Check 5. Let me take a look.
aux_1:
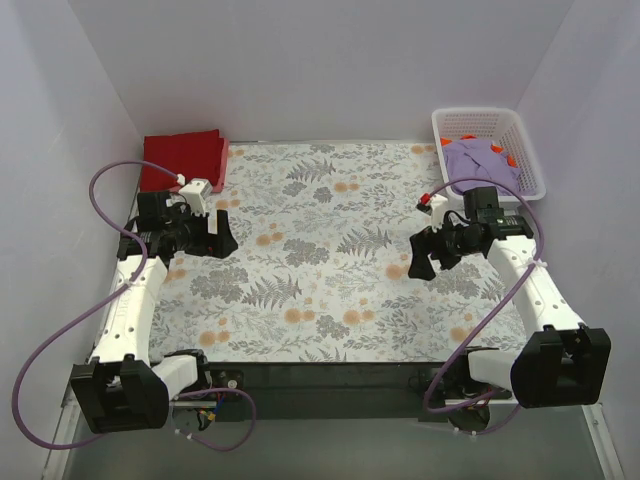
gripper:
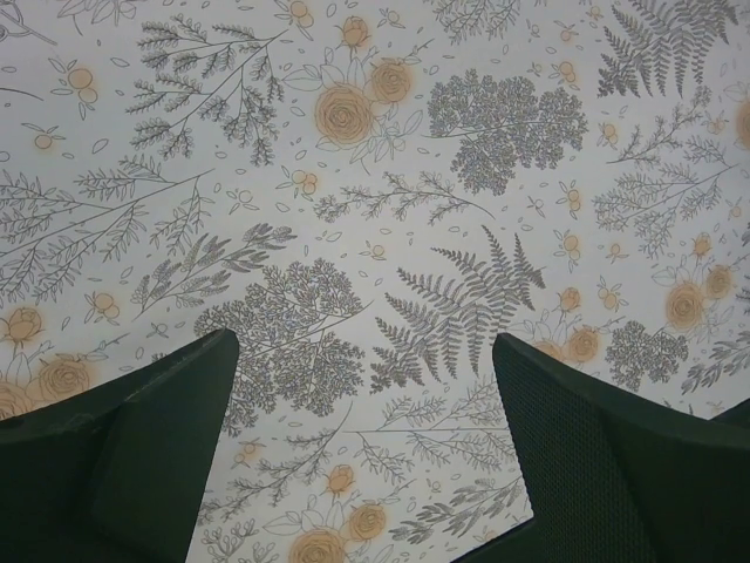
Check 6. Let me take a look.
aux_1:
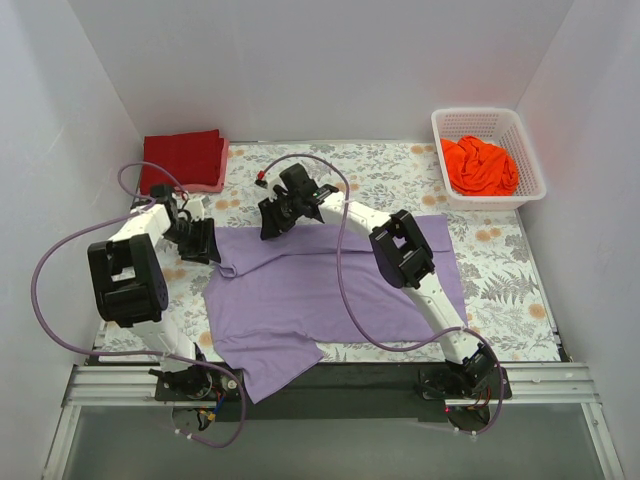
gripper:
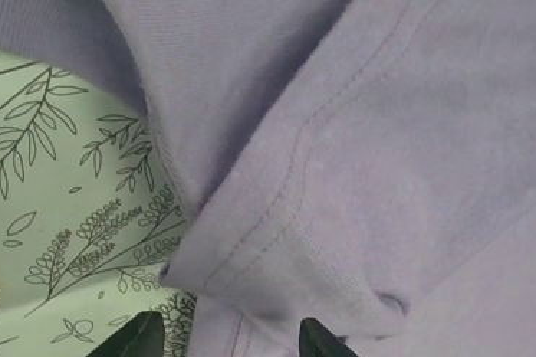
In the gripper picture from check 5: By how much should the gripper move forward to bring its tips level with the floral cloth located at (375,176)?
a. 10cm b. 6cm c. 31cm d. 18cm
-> d
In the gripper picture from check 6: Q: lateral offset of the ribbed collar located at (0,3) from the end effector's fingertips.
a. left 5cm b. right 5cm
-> a
